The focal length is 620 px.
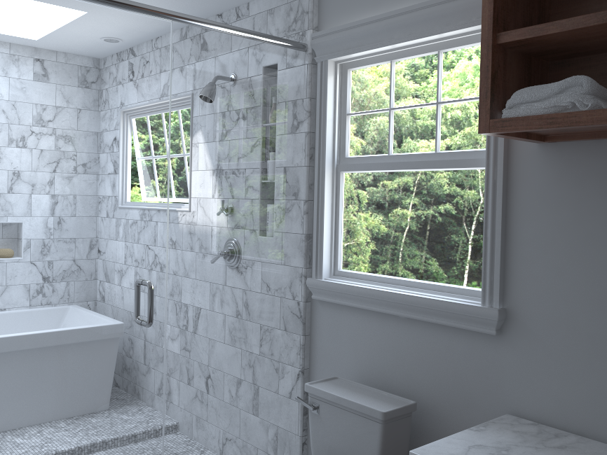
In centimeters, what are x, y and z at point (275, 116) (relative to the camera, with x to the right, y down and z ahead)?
(-29, -117, 652)

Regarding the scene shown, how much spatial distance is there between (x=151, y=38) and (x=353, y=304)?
5305 millimetres

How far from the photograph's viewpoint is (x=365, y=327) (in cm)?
272

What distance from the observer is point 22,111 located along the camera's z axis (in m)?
6.42

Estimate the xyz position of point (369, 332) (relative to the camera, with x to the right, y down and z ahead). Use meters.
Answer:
(0.29, 0.46, 2.71)

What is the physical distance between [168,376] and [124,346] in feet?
2.03

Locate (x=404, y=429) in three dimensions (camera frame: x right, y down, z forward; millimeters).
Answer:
(386, 770, 2388)

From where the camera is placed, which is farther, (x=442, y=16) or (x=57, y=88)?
(x=57, y=88)

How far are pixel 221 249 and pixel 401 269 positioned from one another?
9.33 m

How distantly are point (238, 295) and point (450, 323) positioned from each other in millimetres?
3407

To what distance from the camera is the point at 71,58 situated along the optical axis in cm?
700

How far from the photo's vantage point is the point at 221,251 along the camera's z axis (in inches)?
221

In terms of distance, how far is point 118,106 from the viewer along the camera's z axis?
686 cm

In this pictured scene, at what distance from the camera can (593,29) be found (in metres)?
1.68

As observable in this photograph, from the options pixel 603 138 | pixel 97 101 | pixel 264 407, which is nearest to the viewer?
pixel 603 138

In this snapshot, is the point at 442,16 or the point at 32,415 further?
the point at 32,415

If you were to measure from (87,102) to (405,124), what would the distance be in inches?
379

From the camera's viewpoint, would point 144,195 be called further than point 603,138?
Yes

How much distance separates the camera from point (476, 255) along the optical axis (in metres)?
13.9

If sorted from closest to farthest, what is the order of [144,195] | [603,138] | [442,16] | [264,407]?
[603,138] < [442,16] < [264,407] < [144,195]

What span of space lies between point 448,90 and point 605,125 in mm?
13863

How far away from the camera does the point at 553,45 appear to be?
72.9 inches

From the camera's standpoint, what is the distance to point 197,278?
566 centimetres
